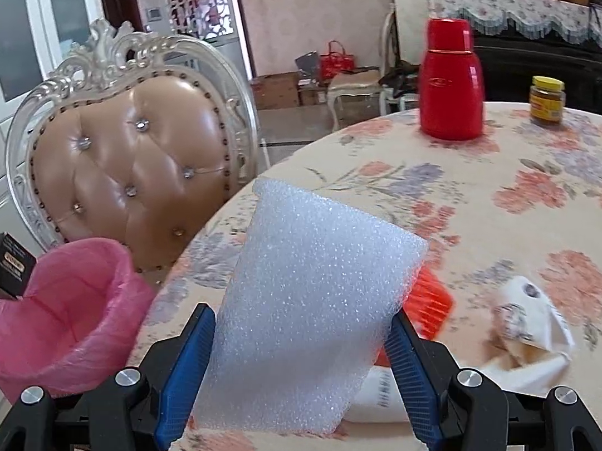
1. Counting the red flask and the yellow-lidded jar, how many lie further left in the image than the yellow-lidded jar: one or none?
one
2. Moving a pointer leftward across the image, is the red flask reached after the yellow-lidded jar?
yes
